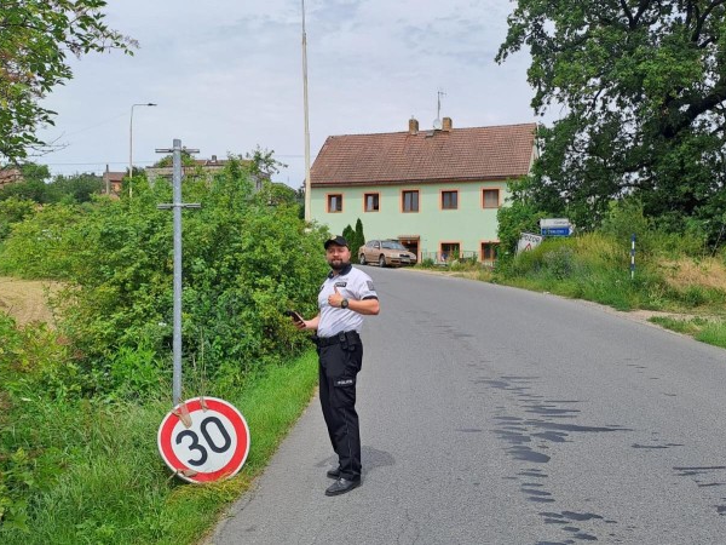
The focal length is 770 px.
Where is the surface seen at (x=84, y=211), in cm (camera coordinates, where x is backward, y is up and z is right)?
(-1156, 91, -414)

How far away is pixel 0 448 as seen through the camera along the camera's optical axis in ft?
16.7

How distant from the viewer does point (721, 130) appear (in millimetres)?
25006

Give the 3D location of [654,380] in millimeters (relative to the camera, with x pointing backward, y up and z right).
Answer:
(-9391, -1343, 3609)

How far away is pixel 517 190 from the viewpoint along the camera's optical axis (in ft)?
99.4

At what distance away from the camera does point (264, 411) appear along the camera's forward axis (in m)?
7.48

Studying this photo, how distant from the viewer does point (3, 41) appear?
4.55 metres

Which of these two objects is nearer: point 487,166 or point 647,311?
point 647,311

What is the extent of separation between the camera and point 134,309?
10415mm

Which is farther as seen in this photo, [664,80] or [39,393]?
[664,80]

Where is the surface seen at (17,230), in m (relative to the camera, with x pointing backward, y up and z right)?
(-5.65, 0.30, -2.50)

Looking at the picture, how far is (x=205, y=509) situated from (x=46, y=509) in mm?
997

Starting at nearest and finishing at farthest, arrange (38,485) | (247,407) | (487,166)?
1. (38,485)
2. (247,407)
3. (487,166)

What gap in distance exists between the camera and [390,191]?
48.7 m

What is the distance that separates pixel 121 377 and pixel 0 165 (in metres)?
4.96

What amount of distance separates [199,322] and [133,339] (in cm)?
88

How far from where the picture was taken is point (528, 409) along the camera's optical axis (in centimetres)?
782

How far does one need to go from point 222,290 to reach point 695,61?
18288mm

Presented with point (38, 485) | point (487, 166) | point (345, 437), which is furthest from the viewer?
point (487, 166)

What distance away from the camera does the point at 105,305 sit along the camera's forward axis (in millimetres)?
10714

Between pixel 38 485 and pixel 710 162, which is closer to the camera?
pixel 38 485

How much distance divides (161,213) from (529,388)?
588cm

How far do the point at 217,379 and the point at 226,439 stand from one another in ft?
11.9
